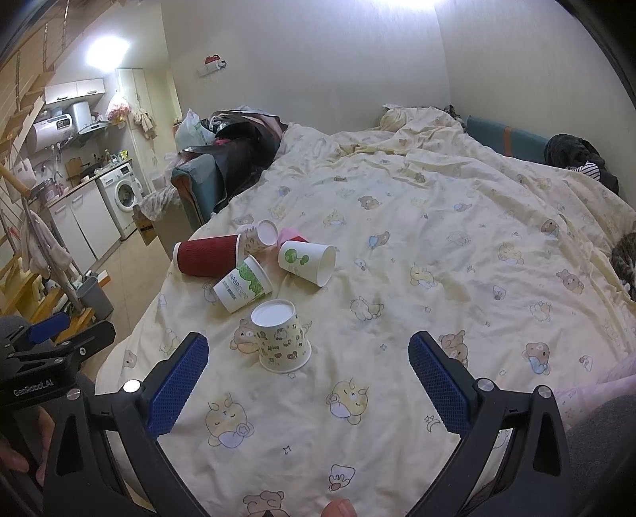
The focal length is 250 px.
Does the spot at (308, 366) or the spot at (453, 119) sit farther from the camera? Tell me briefly. The farther one is the spot at (453, 119).
How far from the camera would you say the spot at (423, 78) is? Tell me briefly. It's roughly 49.2 inches from the lens.
From the camera, how far is the spot at (384, 80)? Tell me briefly. The camera is 51.2 inches from the spot at (384, 80).
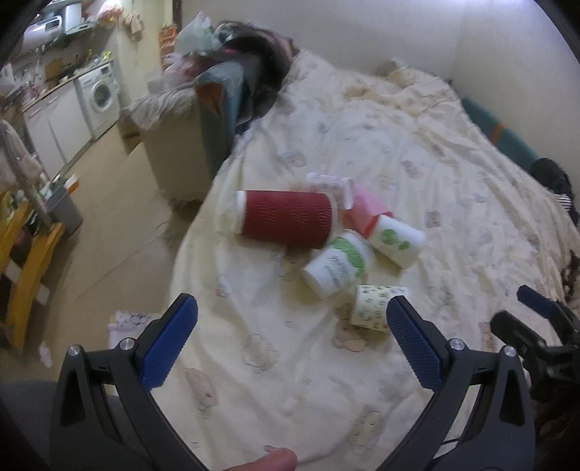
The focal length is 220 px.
Does the spot at (120, 213) or the spot at (279, 312) sit farther from the camera? Tell me briefly. The farther one is the spot at (120, 213).
How far from the camera would you say the spot at (148, 212) is? Tell me briefly. It's roughly 39.7 inches from the lens.
From the camera, how far is the spot at (126, 322)? Tell me briefly. The camera is 19.8 inches from the spot at (126, 322).
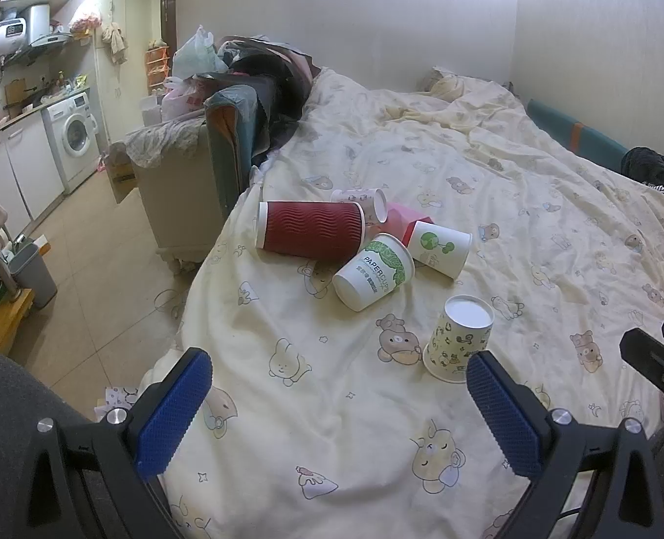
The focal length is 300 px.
Does the spot at (272, 61) or the spot at (511, 280) sit farther from the camera? Tell me briefly. The farther one is the spot at (272, 61).
How far from the camera would you say the spot at (213, 416) is? Tell me briefly. It's roughly 8.4 inches from the lens.
From the camera, how far is the spot at (406, 13)? Tell me briefly. The camera is 47.5 inches from the spot at (406, 13).
